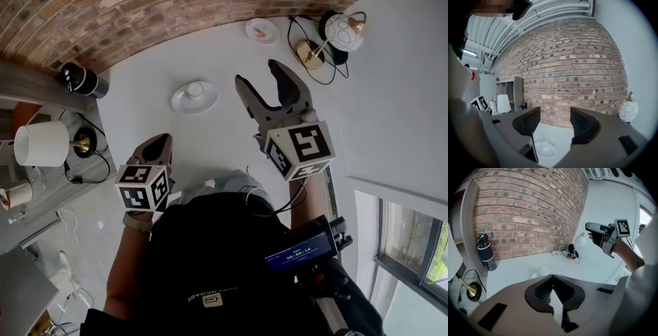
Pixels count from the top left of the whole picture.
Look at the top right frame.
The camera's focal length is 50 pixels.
Depth estimate for the spot at (538, 54), please. Answer in a sentence. -> It's 0.592 metres away.
What's the z-distance of the spot at (556, 111) from the camera? Answer in a sentence. -> The depth is 0.472 metres.
Measure how far the spot at (538, 54) and the spot at (558, 68) are from each other. Tell me briefly. -> Close to 0.365 metres.
